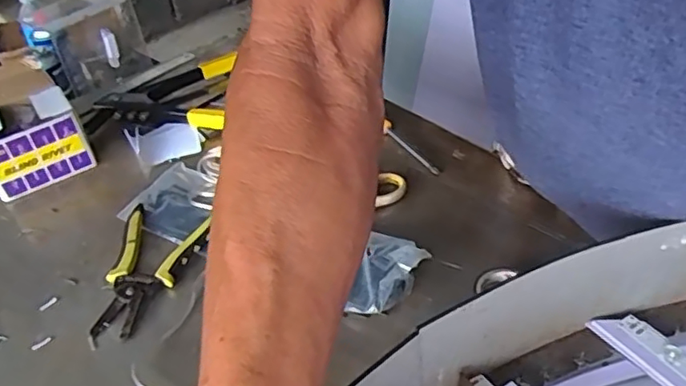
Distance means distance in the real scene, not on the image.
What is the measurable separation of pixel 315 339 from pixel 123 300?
14.61 inches

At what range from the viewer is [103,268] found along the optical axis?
61.2 centimetres

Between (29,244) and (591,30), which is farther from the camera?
(29,244)

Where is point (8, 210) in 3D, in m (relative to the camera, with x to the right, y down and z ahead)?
(-0.387, 0.020, 0.696)

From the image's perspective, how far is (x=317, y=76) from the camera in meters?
0.296

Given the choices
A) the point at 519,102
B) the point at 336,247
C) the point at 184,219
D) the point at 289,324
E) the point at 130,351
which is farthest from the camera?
the point at 184,219

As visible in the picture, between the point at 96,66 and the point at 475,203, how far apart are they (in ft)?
2.873

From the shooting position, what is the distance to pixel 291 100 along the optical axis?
28.1cm

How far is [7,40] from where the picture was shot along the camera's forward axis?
136.0 cm

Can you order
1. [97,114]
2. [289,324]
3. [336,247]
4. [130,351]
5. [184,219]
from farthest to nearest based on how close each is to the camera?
[97,114], [184,219], [130,351], [336,247], [289,324]

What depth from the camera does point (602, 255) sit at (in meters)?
0.358

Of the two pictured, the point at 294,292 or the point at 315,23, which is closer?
the point at 294,292

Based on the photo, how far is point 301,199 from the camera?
266 millimetres

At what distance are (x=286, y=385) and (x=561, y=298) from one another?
0.679ft

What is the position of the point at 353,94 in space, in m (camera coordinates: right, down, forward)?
(0.005, -0.049, 0.296)

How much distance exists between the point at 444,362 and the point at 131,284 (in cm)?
34.4

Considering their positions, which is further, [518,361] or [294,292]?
[518,361]

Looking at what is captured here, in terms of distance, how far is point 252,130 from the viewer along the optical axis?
0.277 meters

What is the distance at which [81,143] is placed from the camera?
72.5 cm

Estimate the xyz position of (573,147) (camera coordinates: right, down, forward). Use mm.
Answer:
(130, -26, 340)

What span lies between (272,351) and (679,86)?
0.196 metres

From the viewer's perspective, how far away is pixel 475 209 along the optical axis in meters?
0.624

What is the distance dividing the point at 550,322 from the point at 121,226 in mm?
478
